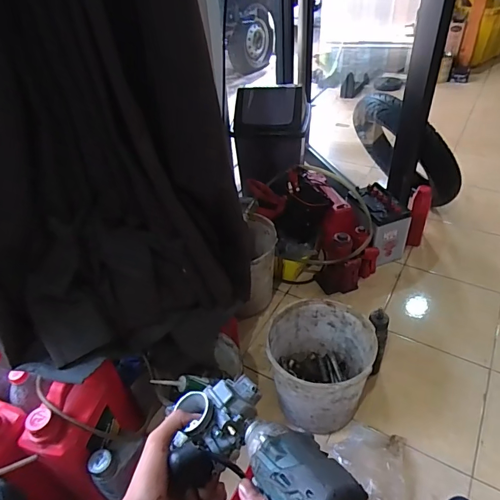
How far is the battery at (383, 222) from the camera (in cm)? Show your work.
Edge pixels: (369, 184), (402, 257)
Actual size ≈ 26.9 cm
Apparent size = √((402 − 369)² + (257 − 184)²) = 80 px
Focal length ≈ 400 px
Distance from the camera = focal length × actual size ÷ apparent size = 400 × 26.9 ÷ 80 = 134.5 cm
